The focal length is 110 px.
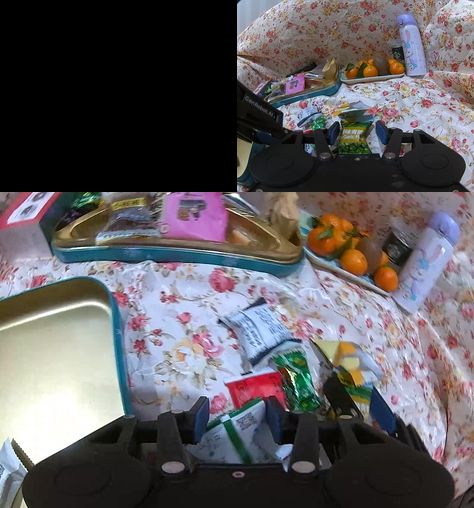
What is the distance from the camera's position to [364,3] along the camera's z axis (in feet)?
0.847

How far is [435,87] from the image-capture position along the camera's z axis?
0.226 metres

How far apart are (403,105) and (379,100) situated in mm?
51

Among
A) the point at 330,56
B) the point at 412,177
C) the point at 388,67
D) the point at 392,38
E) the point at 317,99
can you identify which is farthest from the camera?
the point at 330,56

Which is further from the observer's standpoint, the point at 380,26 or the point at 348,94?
the point at 380,26

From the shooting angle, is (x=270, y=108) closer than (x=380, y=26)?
Yes

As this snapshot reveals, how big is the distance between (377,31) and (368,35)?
0.114 feet

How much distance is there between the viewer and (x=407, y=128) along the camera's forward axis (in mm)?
149

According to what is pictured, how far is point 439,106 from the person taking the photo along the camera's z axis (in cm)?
16.5

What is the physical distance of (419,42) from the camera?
0.826 ft

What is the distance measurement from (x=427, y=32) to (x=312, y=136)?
400 mm

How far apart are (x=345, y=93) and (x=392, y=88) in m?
0.110

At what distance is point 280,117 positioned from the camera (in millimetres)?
90

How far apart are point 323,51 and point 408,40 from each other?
29.7 centimetres

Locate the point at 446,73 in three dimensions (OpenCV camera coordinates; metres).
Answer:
(0.195, -0.052, 0.184)

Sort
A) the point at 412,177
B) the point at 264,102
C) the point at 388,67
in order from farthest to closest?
the point at 388,67
the point at 264,102
the point at 412,177

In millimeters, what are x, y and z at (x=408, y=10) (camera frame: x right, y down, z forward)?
(165, -286, 248)

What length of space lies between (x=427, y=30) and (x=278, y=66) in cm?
61.9

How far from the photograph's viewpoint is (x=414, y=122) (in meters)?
0.155

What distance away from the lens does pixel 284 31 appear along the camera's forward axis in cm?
28.6

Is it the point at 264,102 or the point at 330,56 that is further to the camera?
the point at 330,56

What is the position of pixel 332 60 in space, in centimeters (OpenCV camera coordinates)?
(-8.6, -12.1, 34.6)

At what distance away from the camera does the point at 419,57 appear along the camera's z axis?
25.8 centimetres
